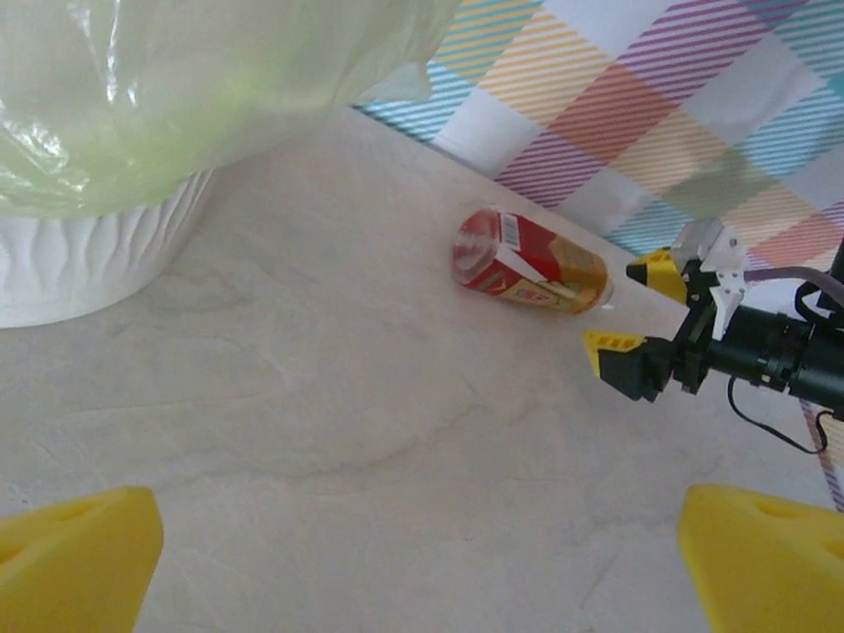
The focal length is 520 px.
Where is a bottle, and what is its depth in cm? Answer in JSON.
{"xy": [529, 261], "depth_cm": 43.7}
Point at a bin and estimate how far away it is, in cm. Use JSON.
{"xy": [158, 94], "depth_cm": 15.1}
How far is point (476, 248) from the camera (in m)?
0.448
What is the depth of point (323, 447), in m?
0.339
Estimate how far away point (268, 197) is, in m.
0.400
